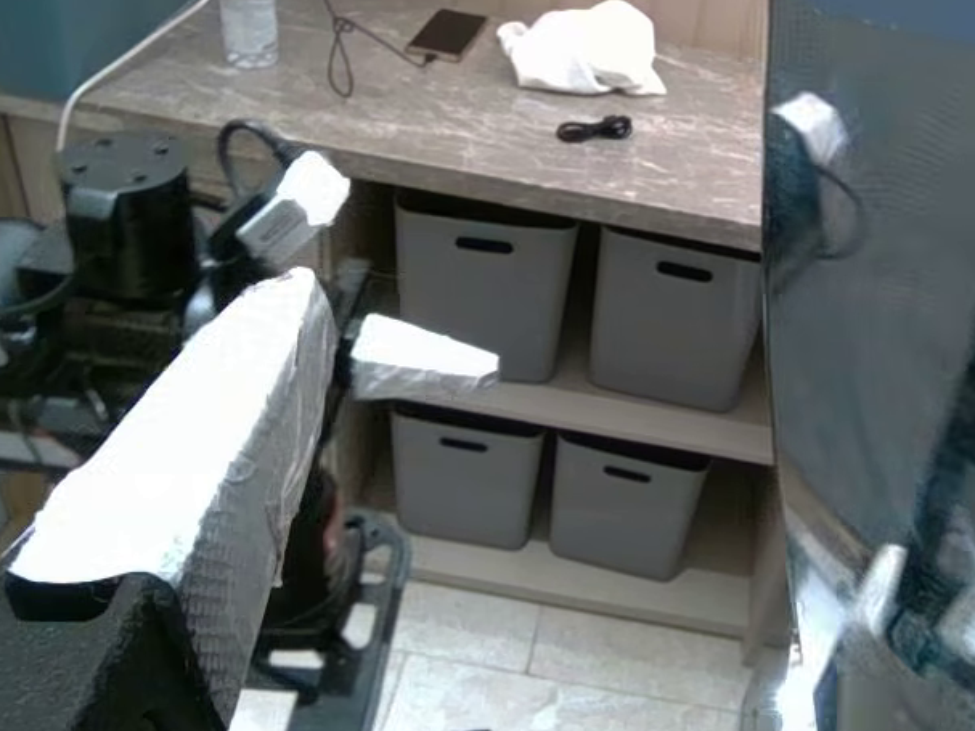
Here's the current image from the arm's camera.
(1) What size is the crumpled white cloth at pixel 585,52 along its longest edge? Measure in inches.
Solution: approximately 8.5 in
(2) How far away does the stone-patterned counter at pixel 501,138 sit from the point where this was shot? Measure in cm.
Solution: approximately 132.2 cm
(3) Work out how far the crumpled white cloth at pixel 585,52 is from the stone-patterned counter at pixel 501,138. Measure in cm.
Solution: approximately 21.8 cm
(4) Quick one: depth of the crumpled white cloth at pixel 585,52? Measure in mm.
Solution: approximately 1451 mm
